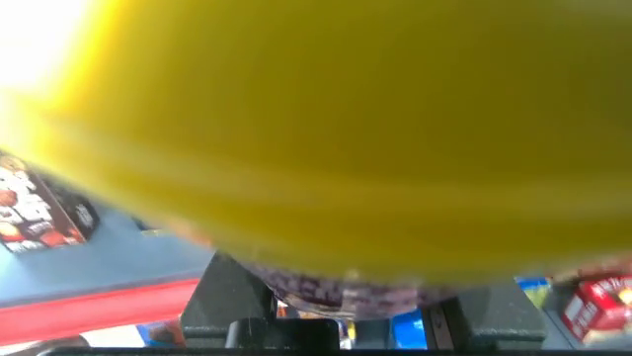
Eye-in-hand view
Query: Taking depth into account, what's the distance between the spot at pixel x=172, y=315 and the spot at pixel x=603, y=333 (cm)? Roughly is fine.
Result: Roughly 77 centimetres
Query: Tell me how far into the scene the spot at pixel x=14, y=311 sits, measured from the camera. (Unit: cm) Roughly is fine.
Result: Roughly 31 centimetres
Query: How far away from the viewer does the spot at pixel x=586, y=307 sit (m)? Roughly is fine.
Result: Roughly 0.60 metres
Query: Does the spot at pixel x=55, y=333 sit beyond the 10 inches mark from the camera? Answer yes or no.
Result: Yes
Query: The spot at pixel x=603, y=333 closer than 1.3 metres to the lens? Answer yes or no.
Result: Yes
